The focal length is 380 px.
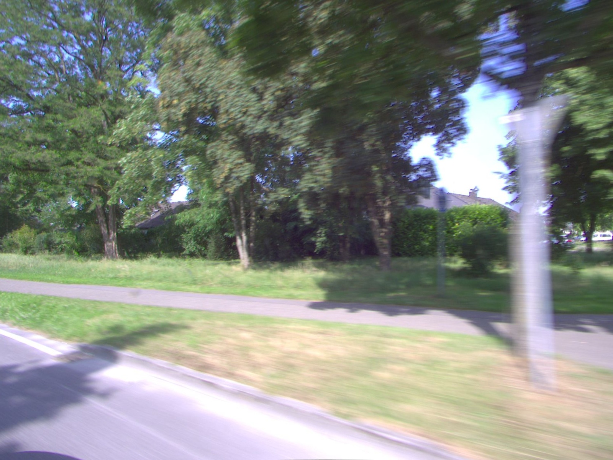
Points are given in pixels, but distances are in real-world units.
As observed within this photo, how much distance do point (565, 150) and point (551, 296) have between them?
5.10 metres

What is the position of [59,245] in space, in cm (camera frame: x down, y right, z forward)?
(143, -2311, 3648)

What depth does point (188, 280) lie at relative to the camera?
13.5 meters

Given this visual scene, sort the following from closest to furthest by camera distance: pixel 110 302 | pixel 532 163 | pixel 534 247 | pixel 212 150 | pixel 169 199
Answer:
pixel 532 163 < pixel 534 247 < pixel 110 302 < pixel 212 150 < pixel 169 199

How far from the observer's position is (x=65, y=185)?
2123 cm

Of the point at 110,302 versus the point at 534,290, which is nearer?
the point at 534,290

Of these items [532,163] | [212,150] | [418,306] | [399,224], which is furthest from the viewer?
[399,224]

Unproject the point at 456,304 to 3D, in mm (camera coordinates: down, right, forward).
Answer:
(1592, 3326, 8142)

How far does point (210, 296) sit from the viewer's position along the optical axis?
1042 cm

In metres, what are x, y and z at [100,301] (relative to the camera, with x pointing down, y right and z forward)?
(1.67, -4.94, 9.27)

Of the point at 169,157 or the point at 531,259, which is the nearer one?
the point at 531,259

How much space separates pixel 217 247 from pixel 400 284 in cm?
1634

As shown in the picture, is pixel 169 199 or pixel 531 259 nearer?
pixel 531 259

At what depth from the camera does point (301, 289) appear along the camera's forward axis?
11.0 meters

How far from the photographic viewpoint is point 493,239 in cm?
1181

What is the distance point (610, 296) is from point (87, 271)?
60.3 ft

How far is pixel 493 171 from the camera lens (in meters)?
13.6

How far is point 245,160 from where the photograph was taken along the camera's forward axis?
1319 centimetres

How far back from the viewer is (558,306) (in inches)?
299

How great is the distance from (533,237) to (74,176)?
74.4 feet

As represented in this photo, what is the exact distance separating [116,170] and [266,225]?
8932 mm

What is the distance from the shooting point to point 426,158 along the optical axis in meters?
9.30

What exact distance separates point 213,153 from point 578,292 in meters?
10.7
